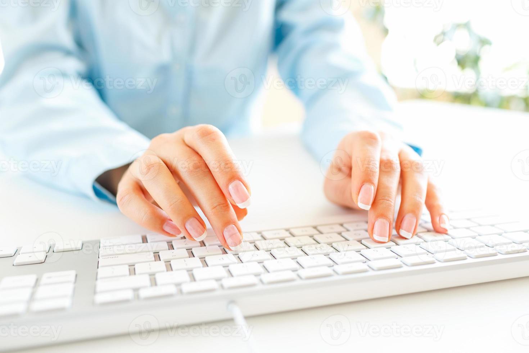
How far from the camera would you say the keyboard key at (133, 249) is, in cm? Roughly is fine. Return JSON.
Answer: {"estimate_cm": 38}
